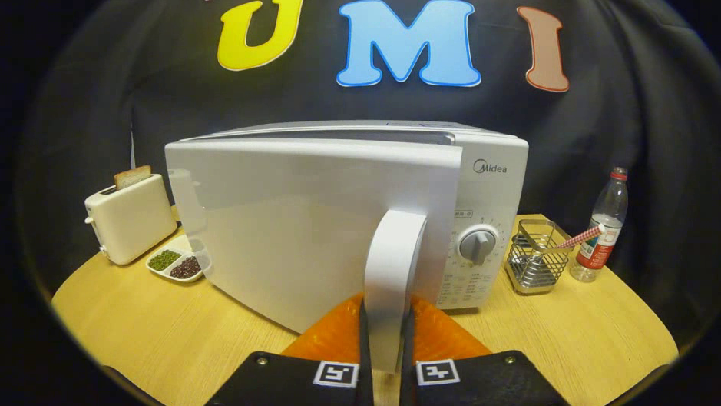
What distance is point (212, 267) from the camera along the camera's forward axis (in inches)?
10.58

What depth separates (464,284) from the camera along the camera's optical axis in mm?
247

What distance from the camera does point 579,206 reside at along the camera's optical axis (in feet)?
1.604

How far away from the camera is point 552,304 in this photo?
0.255 metres

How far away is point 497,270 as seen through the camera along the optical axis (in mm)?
233

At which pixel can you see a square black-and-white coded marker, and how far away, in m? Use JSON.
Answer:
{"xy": [336, 374], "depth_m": 0.066}

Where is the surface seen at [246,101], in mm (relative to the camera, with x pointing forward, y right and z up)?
(599, -328, 317)

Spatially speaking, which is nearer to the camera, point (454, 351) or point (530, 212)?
point (454, 351)

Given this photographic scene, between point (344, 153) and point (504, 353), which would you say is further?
point (344, 153)

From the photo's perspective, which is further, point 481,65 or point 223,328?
point 481,65

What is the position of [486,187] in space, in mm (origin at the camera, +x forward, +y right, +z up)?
(198, 108, 15)

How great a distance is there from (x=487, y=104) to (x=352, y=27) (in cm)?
41.1

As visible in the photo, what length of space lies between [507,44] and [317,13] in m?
0.510

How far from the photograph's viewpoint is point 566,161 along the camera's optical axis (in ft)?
1.556

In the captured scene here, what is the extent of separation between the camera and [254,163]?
0.489 ft

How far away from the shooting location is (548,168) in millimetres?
501

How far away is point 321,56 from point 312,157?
22.69 inches

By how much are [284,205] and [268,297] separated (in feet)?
0.430
